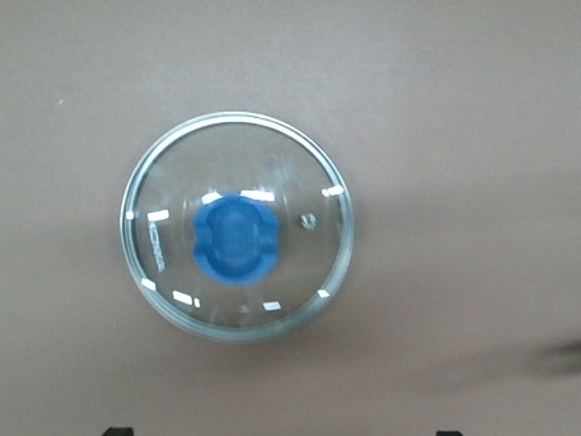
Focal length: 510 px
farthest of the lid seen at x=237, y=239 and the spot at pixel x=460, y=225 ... The spot at pixel x=460, y=225
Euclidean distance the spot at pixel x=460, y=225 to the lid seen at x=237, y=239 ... 7.0 in
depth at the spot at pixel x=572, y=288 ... 16.0 in
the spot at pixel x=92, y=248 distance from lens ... 15.2 in
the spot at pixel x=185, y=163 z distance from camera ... 15.0 in
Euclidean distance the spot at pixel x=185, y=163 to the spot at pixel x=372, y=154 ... 5.5 in
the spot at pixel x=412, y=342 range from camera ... 16.0 in
